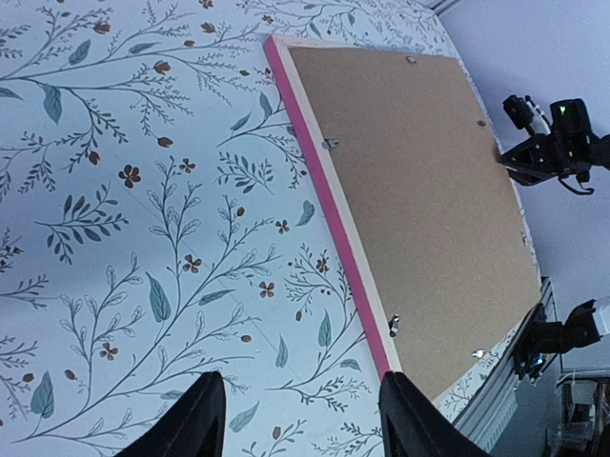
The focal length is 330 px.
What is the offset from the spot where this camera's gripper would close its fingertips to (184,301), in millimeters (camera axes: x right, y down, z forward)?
(-83, 3, 121)

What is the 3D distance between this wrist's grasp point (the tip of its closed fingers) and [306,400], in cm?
17.8

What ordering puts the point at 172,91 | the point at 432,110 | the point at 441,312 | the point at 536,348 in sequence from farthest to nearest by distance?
the point at 536,348 > the point at 432,110 > the point at 441,312 > the point at 172,91

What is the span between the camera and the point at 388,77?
1.167ft

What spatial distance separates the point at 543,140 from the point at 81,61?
56.5 centimetres

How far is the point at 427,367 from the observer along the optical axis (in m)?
0.30

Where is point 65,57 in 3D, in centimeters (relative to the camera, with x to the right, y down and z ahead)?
(-19.5, -13.8, 19.4)

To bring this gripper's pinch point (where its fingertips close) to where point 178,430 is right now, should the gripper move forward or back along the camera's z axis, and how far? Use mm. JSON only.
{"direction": "back", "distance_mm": 33}

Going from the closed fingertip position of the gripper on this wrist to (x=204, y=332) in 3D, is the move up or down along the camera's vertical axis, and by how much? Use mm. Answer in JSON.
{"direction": "down", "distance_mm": 26}

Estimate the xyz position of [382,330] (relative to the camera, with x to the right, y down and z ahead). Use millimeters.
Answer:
(74, 99, 283)

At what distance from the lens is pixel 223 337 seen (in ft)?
0.73

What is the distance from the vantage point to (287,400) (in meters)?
0.24

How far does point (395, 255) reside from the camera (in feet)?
1.01

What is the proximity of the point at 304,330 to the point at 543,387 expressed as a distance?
0.67 meters

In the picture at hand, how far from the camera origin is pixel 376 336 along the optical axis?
0.28 meters

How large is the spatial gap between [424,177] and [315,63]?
0.567ft

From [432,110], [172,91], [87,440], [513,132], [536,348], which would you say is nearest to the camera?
[87,440]

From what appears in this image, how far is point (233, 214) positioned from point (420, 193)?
20.4 centimetres

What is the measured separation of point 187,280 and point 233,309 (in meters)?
0.04

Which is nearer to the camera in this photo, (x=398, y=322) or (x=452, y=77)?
(x=398, y=322)

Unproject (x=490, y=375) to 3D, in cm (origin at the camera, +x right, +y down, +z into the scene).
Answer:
(28.9, 23.3, 40.5)

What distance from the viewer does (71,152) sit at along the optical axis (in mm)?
190

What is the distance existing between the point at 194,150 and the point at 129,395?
0.618 feet

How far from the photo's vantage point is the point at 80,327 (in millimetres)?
171

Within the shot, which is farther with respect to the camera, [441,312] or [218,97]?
[441,312]

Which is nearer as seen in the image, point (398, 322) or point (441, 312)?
point (398, 322)

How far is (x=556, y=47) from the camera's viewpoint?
1.578 feet
